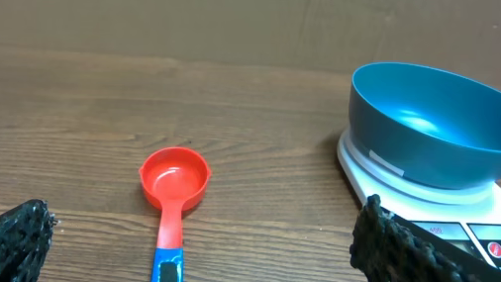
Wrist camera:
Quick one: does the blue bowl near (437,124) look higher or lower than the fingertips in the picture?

higher

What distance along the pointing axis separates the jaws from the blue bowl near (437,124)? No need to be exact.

about 26cm

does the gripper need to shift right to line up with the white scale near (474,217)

yes

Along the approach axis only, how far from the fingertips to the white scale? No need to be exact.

about 15cm

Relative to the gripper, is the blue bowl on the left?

no

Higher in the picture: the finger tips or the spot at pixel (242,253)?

the finger tips

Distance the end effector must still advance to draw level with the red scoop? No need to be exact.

about 19cm

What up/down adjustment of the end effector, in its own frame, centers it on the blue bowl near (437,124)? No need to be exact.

12cm down

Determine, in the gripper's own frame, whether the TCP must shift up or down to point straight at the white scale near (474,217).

down

